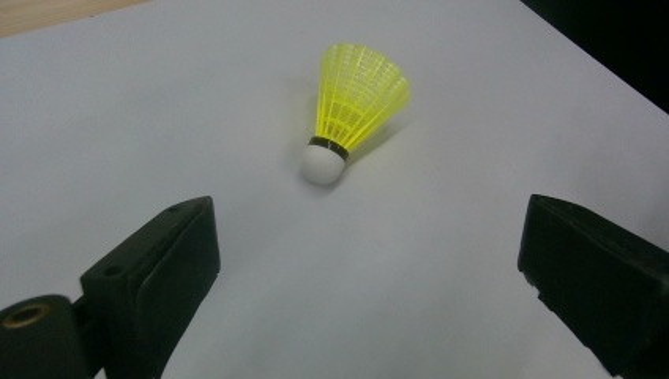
How far from the camera would you say the spot at (310, 169) is (cm)? 20.7 centimetres
how far between the spot at (164, 57) and the spot at (310, 169)
I need it in cm. 13.3 centimetres
The spot at (120, 196) is further than the spot at (207, 217) by how much (cm)? 10.3 centimetres
Find the distance between the spot at (437, 71) and the camera. I need it in cm. 30.0 centimetres
What distance separates the spot at (171, 266) from the camera (cm)? 7.0 centimetres
distance camera the spot at (530, 294)
I need it in cm. 22.4 centimetres
Can you tell how far the spot at (164, 57) is from the camera (cm)? 23.5 centimetres
If you measured straight from the spot at (530, 294) to the spot at (171, 266) with a ruler, what would you get (cm)? 23.0 centimetres
